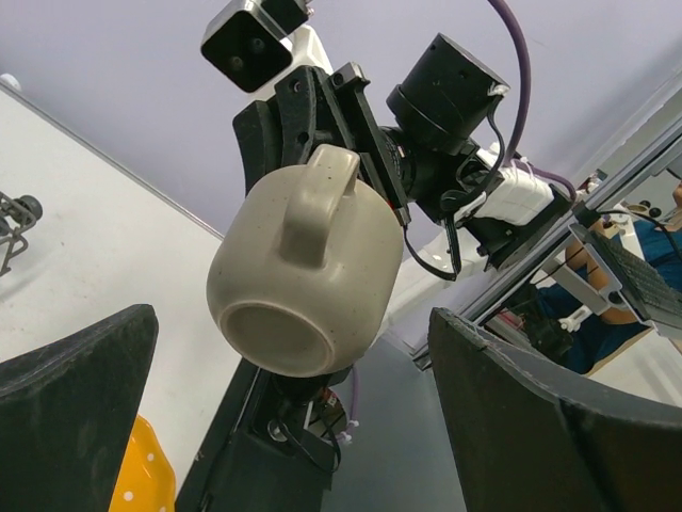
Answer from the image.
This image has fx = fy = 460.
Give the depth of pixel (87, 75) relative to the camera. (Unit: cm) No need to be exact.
Estimated at 77 cm.

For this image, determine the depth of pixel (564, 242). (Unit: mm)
It's about 780 mm away.

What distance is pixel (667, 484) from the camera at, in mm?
Roughly 56 mm from the viewpoint.

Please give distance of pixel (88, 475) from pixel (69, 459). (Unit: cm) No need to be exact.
My estimate is 1 cm.

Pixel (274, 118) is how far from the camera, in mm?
Pixel (274, 118) sits about 250 mm away.

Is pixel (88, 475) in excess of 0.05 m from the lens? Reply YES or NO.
YES

